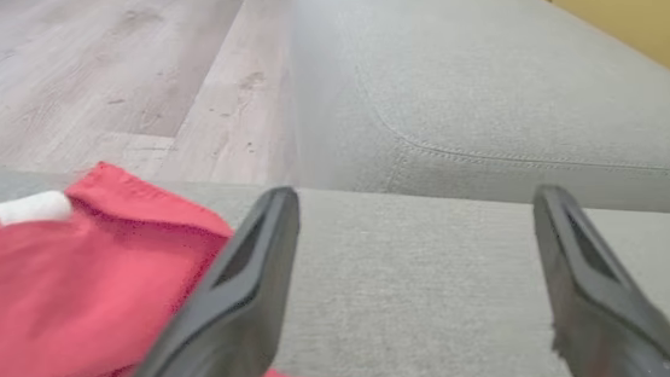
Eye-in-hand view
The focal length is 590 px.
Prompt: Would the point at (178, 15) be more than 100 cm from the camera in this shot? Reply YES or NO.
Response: YES.

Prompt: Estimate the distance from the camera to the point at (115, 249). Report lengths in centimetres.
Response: About 18.9 cm.

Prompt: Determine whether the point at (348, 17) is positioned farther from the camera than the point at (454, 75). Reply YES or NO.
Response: YES.

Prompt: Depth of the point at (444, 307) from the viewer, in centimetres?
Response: About 26.2 cm.

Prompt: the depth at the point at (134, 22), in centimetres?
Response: About 179.9 cm.

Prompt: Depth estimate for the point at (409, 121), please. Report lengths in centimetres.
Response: About 56.5 cm.

